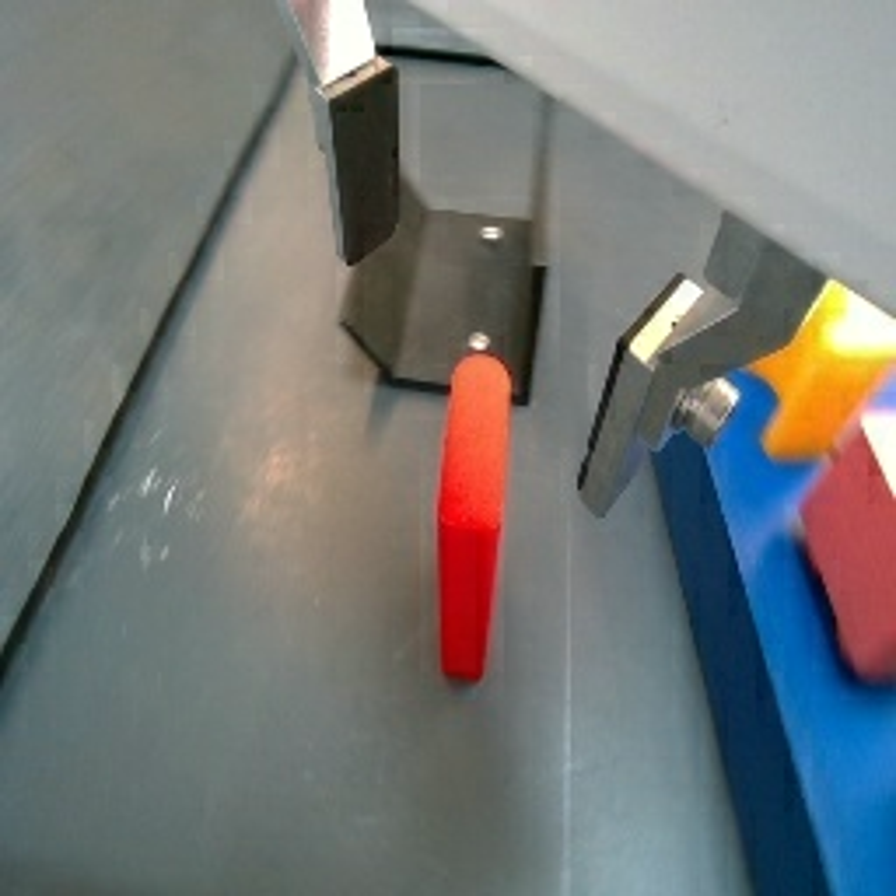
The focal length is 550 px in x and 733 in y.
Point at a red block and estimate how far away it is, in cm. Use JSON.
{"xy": [477, 432], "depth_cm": 17.7}
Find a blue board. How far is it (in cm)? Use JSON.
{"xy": [806, 747], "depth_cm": 18.0}
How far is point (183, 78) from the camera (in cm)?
39.0
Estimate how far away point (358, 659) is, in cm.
24.8
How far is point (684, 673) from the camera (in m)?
0.24
